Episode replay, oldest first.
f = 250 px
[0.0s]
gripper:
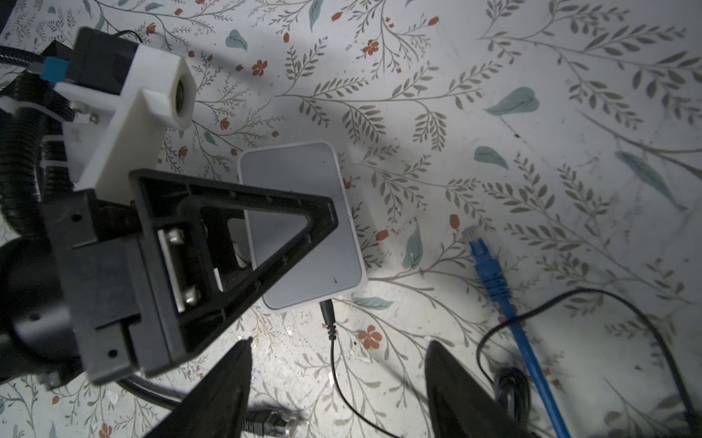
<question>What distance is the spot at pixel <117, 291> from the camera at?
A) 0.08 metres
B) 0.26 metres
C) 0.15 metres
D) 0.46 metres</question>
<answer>A)</answer>
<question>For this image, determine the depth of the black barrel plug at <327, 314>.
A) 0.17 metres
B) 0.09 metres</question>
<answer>A)</answer>
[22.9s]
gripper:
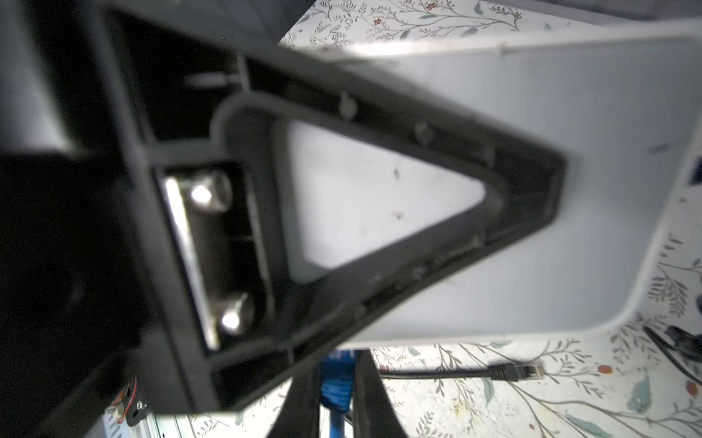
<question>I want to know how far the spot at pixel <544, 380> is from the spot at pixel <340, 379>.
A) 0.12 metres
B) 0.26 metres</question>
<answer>B)</answer>
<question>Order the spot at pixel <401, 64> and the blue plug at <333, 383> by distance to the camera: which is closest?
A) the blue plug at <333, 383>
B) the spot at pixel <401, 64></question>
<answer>B)</answer>
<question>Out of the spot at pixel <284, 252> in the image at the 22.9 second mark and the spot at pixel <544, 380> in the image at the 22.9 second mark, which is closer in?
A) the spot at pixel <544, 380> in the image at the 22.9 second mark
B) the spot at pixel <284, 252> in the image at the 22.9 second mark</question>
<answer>B)</answer>
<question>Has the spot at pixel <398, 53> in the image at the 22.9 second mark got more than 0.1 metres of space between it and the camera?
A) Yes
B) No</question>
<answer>B)</answer>
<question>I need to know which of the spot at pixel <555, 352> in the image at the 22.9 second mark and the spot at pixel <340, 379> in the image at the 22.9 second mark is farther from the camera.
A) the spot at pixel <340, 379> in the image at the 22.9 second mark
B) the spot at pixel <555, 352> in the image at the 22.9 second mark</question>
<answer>B)</answer>
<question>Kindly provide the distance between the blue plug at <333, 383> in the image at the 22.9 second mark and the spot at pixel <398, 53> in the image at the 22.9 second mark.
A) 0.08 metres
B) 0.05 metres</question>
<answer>A)</answer>
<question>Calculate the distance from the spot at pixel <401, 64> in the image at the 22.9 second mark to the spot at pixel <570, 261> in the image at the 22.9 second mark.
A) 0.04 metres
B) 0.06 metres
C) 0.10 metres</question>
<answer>B)</answer>
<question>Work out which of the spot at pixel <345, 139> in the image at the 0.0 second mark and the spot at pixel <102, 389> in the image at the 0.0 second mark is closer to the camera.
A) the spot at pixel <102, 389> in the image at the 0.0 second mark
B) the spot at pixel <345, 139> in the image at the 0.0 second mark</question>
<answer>B)</answer>
